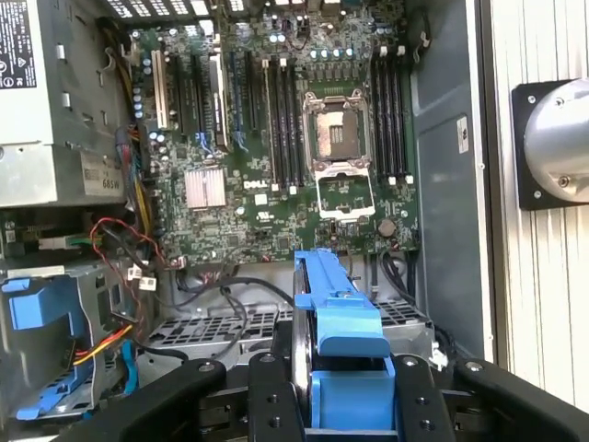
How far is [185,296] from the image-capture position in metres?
0.439

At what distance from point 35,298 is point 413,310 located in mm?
365

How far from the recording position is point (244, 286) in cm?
44.0

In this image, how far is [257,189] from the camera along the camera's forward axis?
424 mm

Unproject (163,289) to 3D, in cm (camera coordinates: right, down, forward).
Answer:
(-16.1, 8.1, 43.6)

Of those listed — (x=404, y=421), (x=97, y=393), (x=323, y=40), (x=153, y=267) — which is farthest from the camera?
(x=323, y=40)

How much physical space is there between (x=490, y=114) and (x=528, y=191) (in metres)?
0.230

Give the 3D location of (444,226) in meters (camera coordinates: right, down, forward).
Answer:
(0.152, 0.003, 0.369)

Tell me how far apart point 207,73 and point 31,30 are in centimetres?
17.7

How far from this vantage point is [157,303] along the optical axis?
0.430 metres

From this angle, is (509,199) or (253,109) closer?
(253,109)

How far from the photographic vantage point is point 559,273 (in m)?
0.467

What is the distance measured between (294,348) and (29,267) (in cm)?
28.9

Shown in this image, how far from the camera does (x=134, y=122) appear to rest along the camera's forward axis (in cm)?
41.1

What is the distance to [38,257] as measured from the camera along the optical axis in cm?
31.3

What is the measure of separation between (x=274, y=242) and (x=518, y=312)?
0.333m

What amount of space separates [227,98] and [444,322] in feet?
1.088

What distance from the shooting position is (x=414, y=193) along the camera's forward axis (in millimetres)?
434

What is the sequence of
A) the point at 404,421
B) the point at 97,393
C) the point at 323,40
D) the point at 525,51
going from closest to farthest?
the point at 404,421 < the point at 97,393 < the point at 323,40 < the point at 525,51

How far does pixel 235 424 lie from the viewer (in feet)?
0.310

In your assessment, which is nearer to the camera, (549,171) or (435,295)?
(435,295)

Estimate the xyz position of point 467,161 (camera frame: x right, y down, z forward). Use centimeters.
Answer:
(14.9, -5.3, 31.2)

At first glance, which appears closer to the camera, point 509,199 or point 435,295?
point 435,295
